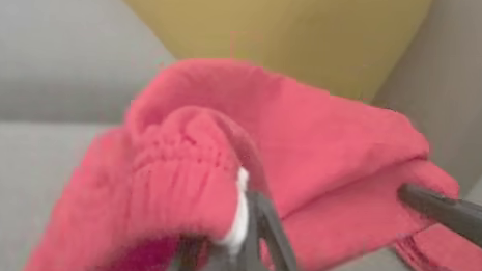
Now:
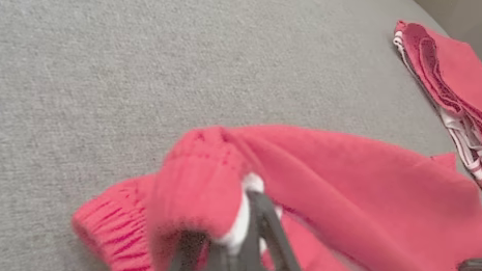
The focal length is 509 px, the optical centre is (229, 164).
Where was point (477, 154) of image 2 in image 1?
out of view
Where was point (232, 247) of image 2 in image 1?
on the gripper
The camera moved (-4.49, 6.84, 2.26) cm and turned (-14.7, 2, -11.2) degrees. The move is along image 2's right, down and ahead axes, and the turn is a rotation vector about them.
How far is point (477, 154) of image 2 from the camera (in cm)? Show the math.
Same point in image 1: out of view, so can't triangulate
Depth ≈ 44.8 cm
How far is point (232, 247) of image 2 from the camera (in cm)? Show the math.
Same point in image 1: it moves with the camera, so can't triangulate
Depth ≈ 8.4 cm
